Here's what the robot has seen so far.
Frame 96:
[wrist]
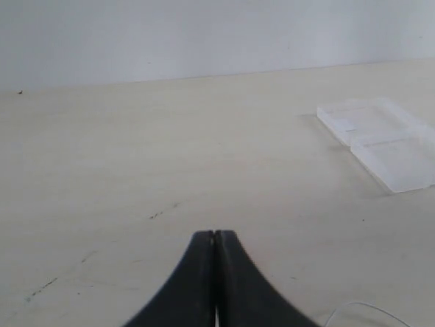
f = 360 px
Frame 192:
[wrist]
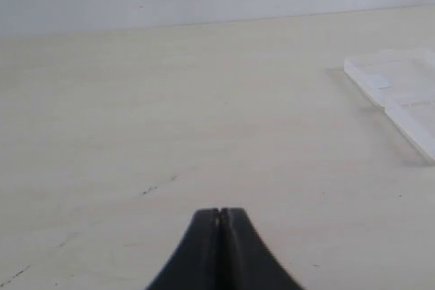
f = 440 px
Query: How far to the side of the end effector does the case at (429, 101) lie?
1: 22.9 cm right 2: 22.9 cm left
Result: 1: 22.9 cm right
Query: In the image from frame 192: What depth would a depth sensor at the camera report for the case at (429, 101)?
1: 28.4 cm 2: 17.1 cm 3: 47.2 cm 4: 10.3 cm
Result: 3: 47.2 cm
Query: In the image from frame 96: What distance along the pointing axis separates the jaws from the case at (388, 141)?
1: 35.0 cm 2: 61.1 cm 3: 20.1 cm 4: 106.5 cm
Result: 1: 35.0 cm
